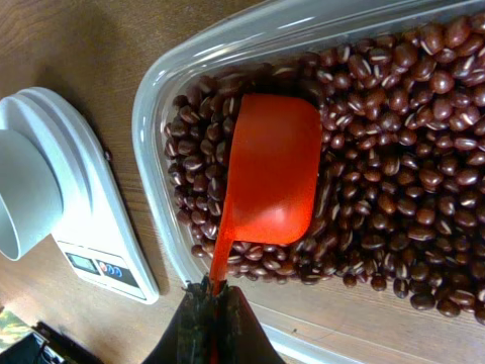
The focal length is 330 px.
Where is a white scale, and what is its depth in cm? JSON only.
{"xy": [94, 237], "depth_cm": 31.5}
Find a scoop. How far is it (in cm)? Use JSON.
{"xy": [278, 129], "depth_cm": 10.2}
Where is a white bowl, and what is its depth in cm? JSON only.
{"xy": [6, 183], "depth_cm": 24.2}
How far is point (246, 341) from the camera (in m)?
0.062
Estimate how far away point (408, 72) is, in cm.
9.6
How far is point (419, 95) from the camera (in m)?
0.096
